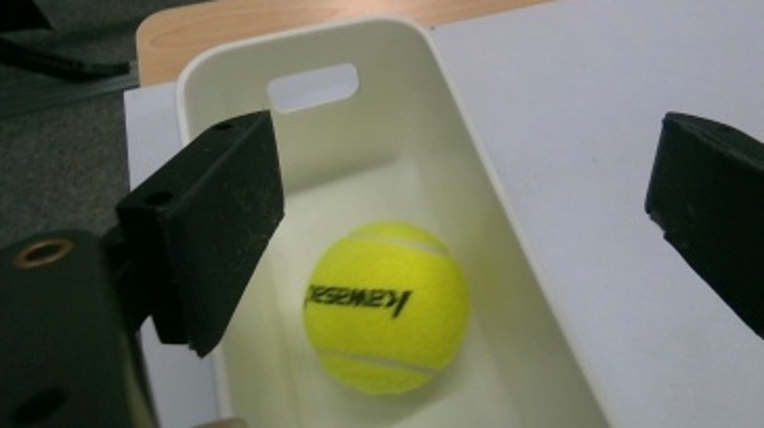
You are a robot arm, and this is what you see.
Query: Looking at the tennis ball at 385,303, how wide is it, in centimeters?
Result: 5.7
